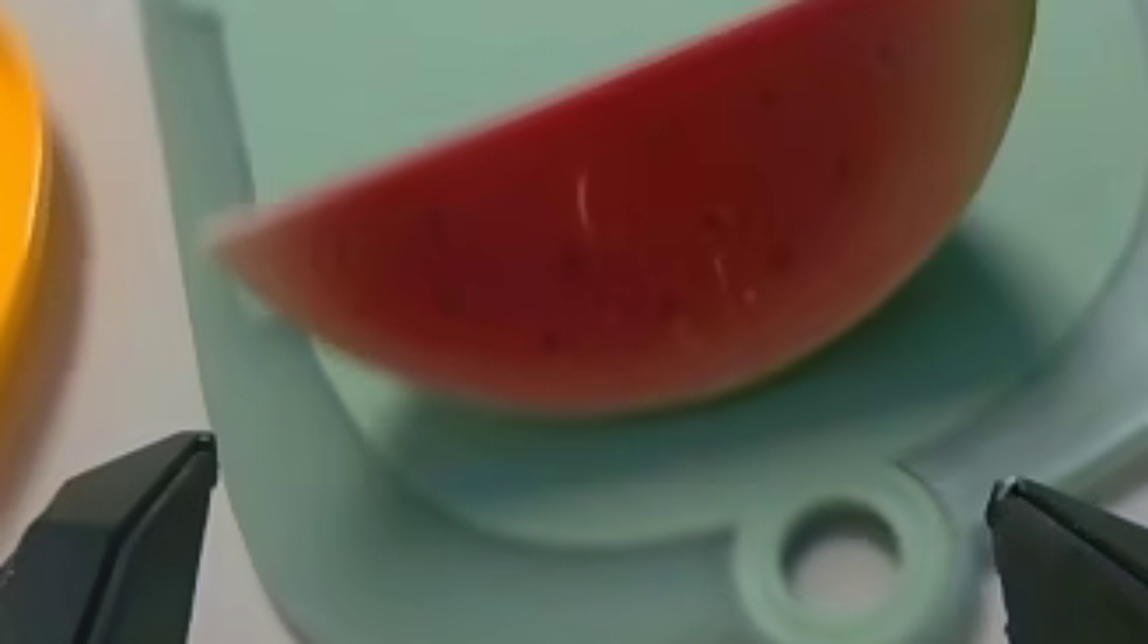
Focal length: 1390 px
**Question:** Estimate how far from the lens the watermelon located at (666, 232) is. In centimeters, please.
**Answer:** Its depth is about 21.6 centimeters.

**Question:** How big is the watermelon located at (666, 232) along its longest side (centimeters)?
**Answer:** I'd guess 11.3 centimeters.

